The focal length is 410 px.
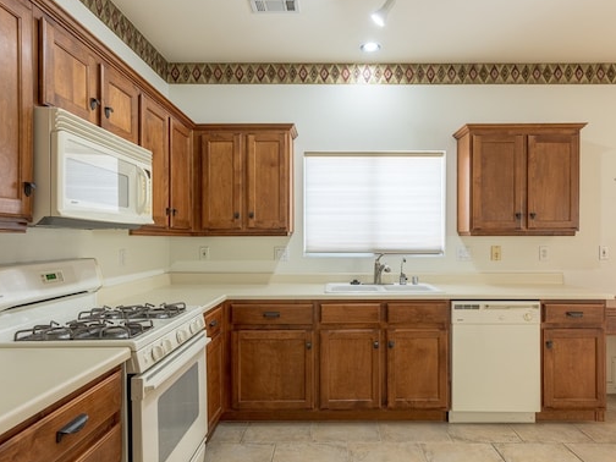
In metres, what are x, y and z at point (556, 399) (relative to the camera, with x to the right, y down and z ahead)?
(1.70, 1.15, 2.67)

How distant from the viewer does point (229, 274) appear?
11.1ft

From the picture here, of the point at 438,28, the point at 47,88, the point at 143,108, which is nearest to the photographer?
the point at 47,88

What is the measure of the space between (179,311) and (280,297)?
844 mm

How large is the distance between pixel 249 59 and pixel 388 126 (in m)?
1.24

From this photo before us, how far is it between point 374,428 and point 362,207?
1688mm

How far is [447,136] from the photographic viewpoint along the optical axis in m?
3.34

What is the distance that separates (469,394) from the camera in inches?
106

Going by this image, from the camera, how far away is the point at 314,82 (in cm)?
340

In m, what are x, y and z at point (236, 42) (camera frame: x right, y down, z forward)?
(-0.52, -1.39, 3.08)

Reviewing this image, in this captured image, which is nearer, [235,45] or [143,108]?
[143,108]

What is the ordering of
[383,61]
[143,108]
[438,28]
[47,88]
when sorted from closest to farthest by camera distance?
[47,88] → [143,108] → [438,28] → [383,61]

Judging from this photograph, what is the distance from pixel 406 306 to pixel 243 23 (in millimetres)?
2210

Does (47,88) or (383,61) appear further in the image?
(383,61)

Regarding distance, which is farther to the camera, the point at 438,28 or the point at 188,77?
the point at 188,77

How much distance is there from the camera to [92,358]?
1353 mm

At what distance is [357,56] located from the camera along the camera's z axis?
3.27 m

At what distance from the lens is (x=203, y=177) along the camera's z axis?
3.12 meters

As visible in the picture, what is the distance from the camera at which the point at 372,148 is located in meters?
3.39

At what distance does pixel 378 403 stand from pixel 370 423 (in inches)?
6.4

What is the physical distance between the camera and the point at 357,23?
2790 millimetres

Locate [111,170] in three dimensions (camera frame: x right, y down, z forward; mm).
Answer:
(-889, -274, 1912)

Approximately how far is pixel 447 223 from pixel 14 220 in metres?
2.87
